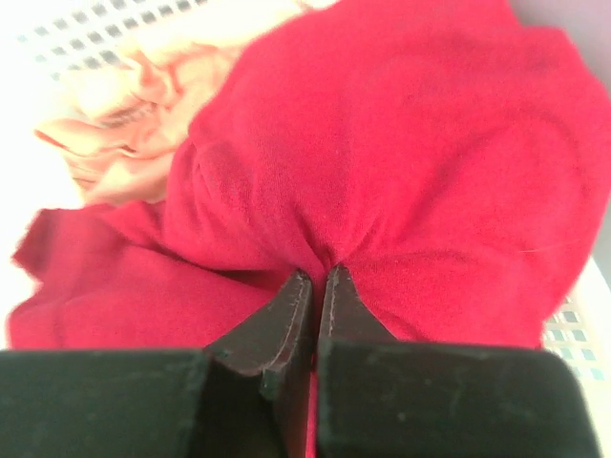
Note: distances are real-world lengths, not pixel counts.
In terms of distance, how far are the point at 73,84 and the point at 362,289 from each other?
0.695 feet

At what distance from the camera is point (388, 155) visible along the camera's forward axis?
0.475 feet

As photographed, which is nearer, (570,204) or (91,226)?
(570,204)

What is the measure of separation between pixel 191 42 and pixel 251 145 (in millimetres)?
121

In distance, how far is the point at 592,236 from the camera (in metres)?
0.159

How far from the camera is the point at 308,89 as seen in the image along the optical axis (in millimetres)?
157

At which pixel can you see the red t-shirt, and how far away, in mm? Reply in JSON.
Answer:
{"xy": [390, 181], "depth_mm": 142}

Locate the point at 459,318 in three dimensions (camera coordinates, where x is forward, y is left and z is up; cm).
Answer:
(13.8, -5.3, -3.1)

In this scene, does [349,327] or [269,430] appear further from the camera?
[349,327]

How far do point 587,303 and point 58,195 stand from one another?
0.292 metres

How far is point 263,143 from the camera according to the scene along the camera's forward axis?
5.76 inches

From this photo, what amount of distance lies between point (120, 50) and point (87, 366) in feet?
0.819

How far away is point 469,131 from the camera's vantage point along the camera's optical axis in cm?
15.0

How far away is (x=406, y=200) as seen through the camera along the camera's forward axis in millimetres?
142

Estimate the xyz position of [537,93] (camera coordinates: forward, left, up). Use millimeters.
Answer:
(153, -90, 53)

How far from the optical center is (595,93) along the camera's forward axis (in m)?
0.155

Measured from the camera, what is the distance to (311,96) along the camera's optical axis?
0.156m

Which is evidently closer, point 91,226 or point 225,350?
point 225,350

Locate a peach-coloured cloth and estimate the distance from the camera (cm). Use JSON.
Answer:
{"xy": [136, 105], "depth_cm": 24.5}
